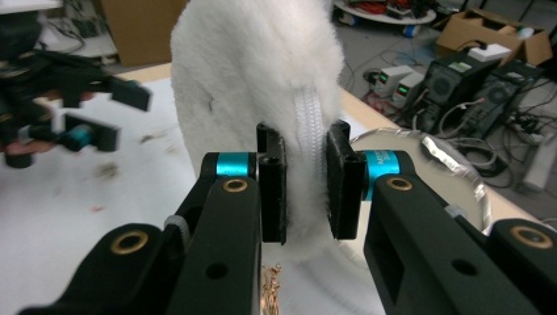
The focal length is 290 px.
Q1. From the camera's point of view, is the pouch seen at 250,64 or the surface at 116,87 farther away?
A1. the surface at 116,87

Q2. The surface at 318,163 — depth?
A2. 0.104 metres

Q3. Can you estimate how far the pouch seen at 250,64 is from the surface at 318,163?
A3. 0.044 metres

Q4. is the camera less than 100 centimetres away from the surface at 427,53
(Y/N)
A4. N

